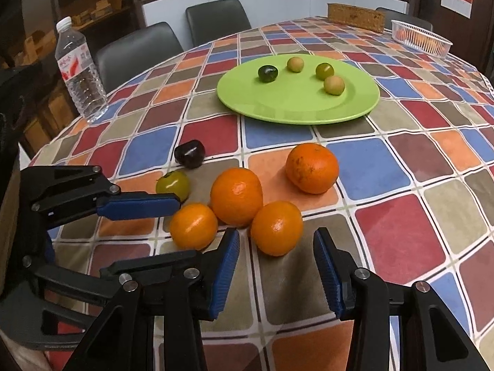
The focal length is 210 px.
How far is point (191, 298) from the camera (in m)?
0.066
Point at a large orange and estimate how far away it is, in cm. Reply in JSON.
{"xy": [235, 195], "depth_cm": 13.0}
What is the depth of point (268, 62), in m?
0.324
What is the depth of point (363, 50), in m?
0.442
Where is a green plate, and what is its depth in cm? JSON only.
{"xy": [297, 98], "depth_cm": 26.0}
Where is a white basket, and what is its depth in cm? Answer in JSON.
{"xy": [414, 37], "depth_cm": 51.6}
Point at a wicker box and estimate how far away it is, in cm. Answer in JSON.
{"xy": [364, 18], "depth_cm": 66.3}
